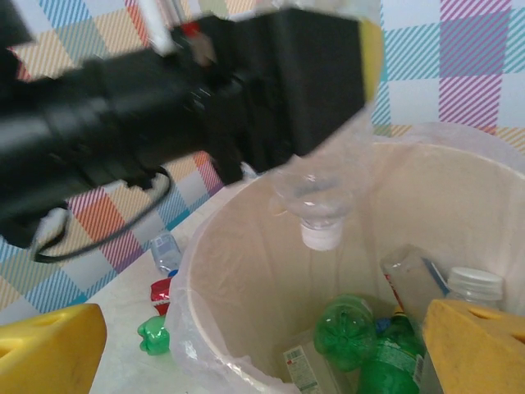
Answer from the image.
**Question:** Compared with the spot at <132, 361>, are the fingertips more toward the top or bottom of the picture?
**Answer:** Top

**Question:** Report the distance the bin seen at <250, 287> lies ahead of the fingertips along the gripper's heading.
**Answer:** 20.3 centimeters

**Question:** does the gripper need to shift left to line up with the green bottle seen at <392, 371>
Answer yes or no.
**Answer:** No

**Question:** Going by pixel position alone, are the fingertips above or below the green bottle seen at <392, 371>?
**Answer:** Above

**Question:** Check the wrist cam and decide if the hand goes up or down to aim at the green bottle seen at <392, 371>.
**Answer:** Down

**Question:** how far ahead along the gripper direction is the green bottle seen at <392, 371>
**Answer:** 14.5 centimeters

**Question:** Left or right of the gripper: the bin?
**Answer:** Left

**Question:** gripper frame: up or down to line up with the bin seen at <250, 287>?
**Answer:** Down

